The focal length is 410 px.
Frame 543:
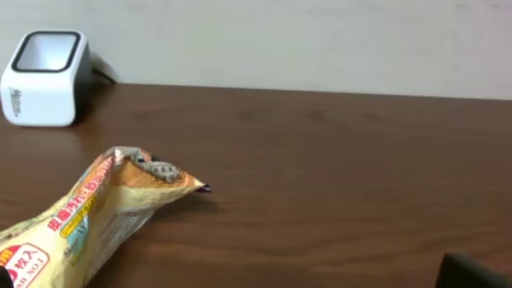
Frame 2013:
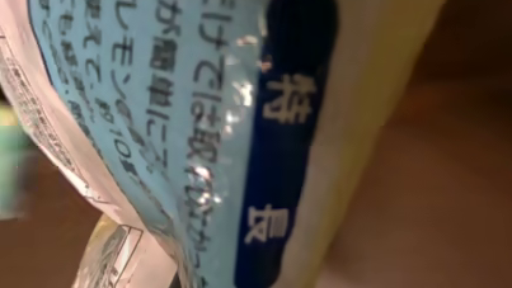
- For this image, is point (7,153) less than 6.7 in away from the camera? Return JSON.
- {"value": false}
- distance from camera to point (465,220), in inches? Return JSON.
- {"value_in": 9.4}
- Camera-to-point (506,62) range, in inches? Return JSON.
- {"value_in": 9.5}
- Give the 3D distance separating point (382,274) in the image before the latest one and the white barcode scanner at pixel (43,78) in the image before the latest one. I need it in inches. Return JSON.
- {"value_in": 15.9}
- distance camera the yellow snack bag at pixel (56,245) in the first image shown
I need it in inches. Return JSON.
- {"value_in": 8.9}
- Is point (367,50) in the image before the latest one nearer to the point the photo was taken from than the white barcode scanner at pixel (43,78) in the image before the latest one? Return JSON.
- {"value": false}
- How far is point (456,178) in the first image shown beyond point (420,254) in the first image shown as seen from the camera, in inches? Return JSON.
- {"value_in": 4.0}
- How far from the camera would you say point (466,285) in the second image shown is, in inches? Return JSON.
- {"value_in": 9.2}
